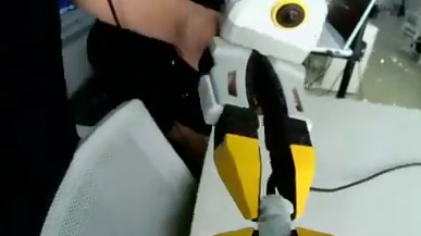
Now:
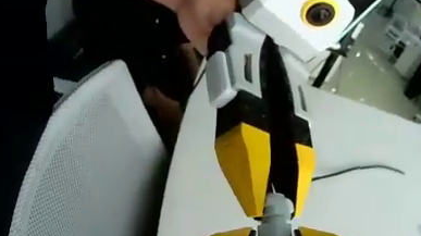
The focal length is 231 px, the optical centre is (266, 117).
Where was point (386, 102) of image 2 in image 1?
[417, 101]
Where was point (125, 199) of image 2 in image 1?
[154, 227]
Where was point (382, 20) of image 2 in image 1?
[396, 19]
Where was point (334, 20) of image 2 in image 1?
[306, 18]
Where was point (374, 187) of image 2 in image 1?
[410, 187]
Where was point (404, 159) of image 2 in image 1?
out of view
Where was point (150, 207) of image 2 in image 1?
[180, 234]
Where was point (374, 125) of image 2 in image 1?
[402, 124]
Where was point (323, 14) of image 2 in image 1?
[292, 14]
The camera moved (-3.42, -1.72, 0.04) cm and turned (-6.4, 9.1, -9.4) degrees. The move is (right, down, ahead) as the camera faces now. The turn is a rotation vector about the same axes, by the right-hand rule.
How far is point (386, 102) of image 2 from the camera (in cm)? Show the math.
Same point in image 1: (417, 101)
Lens distortion: too large to triangulate
Estimated depth ≈ 262.3 cm
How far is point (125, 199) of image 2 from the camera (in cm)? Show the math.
Same point in image 1: (154, 227)
Lens distortion: too large to triangulate
Estimated depth ≈ 28.2 cm
